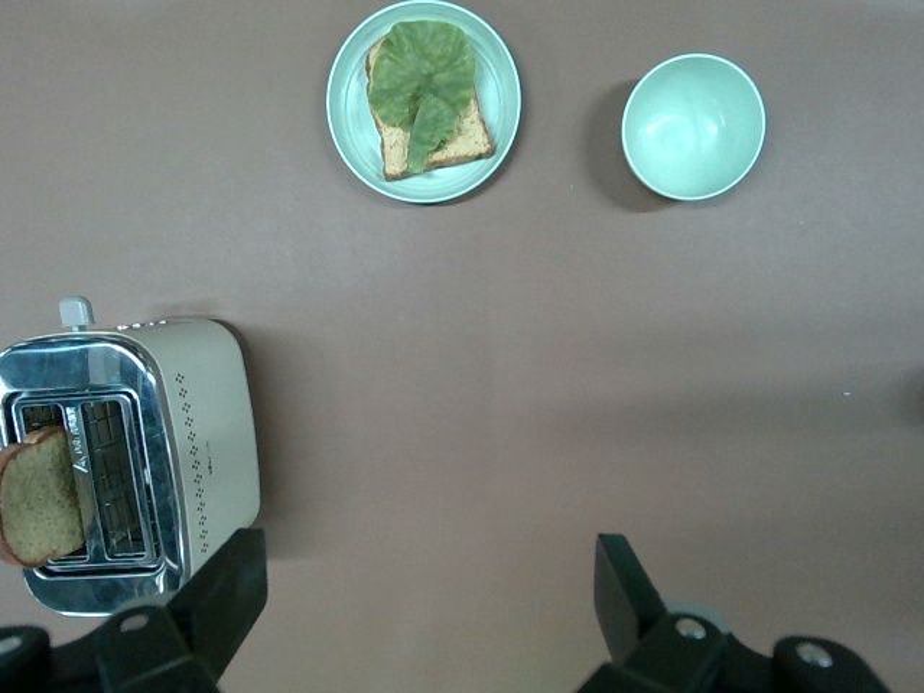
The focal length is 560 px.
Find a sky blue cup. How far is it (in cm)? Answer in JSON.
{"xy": [695, 119], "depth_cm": 56.9}
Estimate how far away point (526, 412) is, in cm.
62.8
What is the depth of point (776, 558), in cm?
63.8
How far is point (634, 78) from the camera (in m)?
0.577
